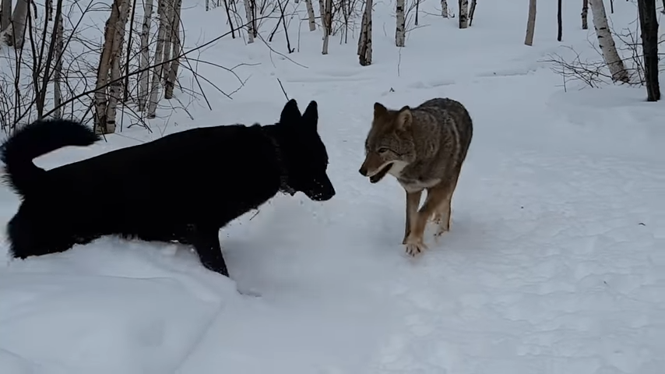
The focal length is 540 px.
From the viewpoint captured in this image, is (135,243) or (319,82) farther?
(319,82)

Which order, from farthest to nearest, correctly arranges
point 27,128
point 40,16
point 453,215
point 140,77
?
point 40,16
point 140,77
point 453,215
point 27,128

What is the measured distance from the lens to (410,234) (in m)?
4.18

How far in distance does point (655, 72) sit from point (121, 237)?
717 cm

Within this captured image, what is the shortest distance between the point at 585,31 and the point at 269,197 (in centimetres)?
1624

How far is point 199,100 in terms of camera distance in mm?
9281

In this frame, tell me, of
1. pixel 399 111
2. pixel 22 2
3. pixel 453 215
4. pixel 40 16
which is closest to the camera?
pixel 399 111

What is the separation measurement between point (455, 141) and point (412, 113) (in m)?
0.47

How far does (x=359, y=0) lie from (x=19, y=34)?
429 inches

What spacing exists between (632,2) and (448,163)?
1924cm

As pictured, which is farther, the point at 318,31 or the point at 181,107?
the point at 318,31

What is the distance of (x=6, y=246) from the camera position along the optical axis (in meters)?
3.33

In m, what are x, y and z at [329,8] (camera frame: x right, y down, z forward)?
(-0.07, -4.87, 14.77)

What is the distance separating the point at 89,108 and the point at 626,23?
15953 mm

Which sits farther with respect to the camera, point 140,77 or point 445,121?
point 140,77

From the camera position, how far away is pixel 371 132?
166 inches

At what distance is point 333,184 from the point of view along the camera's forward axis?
18.7ft

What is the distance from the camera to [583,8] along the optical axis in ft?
56.0

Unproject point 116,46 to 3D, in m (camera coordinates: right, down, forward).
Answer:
(-2.77, -1.80, 6.91)

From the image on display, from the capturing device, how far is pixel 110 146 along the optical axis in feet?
19.9

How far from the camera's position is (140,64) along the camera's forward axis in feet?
27.7

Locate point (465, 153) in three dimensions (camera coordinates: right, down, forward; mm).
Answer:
(1162, -296, 4723)

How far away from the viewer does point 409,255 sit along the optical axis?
4082mm
